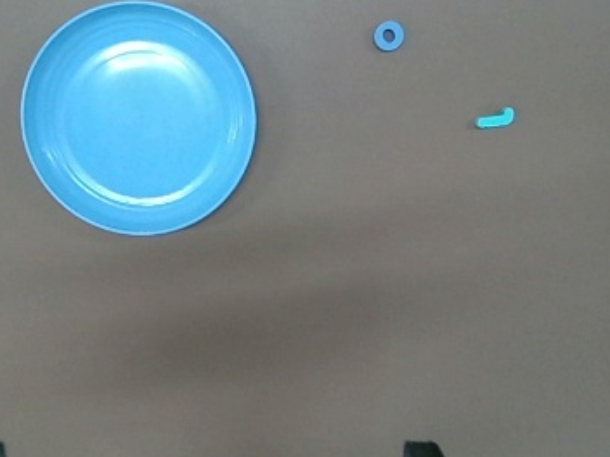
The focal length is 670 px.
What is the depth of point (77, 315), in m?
0.623
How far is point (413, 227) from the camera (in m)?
0.611
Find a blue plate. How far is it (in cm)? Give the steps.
Pixel: (137, 104)
Opposite edges: (21, 117), (255, 117)
Size in the image = 255 − 21 = 234 px
True size ≈ 19.7 cm
Depth = focal length × true size ÷ size in the image = 670 × 19.7 ÷ 234 = 56.4 cm
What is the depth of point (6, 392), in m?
0.637
